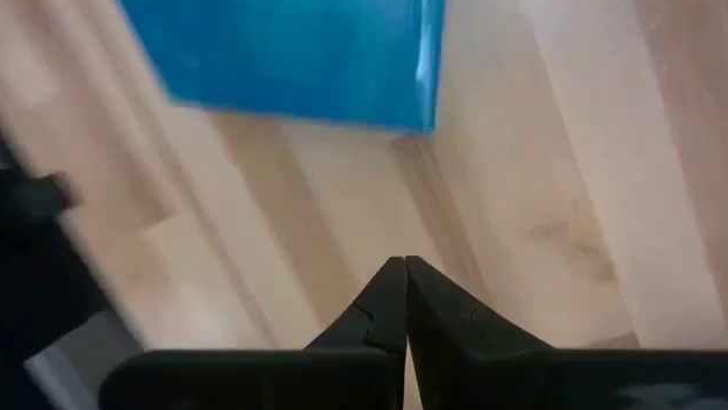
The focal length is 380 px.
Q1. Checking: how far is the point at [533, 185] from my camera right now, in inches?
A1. Roughly 7.9 inches from the viewpoint.

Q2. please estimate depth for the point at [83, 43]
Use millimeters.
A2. Close to 224 millimeters.

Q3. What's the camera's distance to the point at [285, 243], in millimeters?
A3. Looks like 236 millimeters.

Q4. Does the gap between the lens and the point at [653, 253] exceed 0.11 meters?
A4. Yes.

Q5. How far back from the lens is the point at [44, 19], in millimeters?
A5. The depth is 224 millimeters.

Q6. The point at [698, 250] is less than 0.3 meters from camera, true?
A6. Yes.

